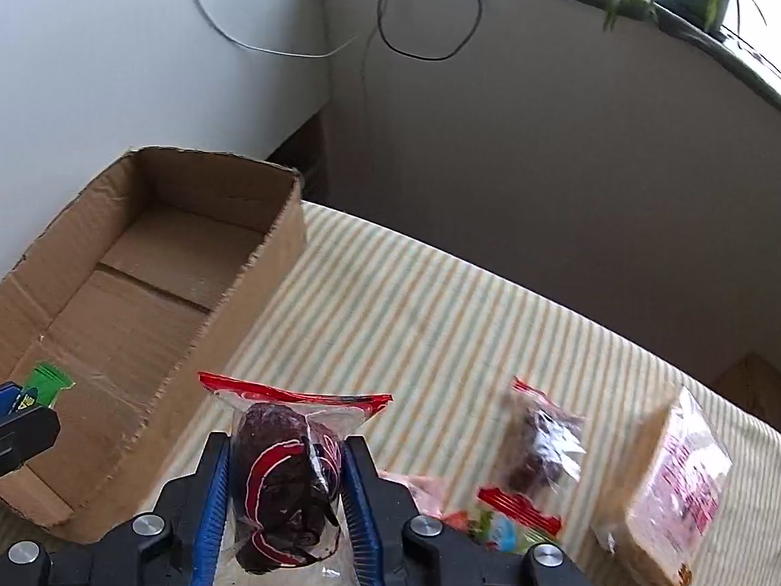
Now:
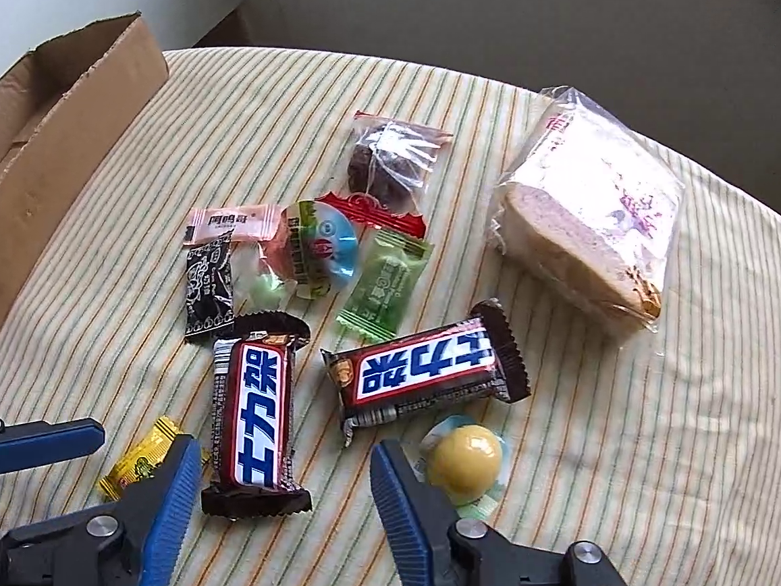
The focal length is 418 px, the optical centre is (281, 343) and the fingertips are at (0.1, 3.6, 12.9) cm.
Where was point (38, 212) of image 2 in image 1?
[177, 425]
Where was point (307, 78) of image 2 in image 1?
[462, 309]
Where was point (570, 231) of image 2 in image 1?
[655, 543]
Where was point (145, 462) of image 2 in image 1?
out of view
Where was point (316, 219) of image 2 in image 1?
[491, 524]
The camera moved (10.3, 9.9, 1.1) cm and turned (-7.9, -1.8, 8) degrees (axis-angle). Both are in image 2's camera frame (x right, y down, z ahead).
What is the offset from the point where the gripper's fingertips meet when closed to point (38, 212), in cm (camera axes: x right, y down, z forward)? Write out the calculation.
Match in image 1: (177, 425)
Lens distortion: too large to triangulate
Depth ~ 21.3 cm
Right of the camera ~ -14.7 cm
Down from the camera ~ -7.9 cm
Offset = (right, down, depth) - fingertips = (-14.7, -7.9, 21.3) - (0.1, 3.6, 12.9) = (-14.8, -11.5, 8.4) cm
If I closed now, would that point be between the fingertips? no
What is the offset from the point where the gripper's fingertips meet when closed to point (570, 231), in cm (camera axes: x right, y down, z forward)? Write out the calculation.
Match in image 1: (655, 543)
Lens distortion: too large to triangulate
Depth ~ 12.3 cm
Right of the camera ~ 10.7 cm
Down from the camera ~ -4.1 cm
Offset = (right, down, depth) - fingertips = (10.7, -4.1, 12.3) - (0.1, 3.6, 12.9) = (10.6, -7.7, -0.6) cm
If I closed now, would that point be between the fingertips? no
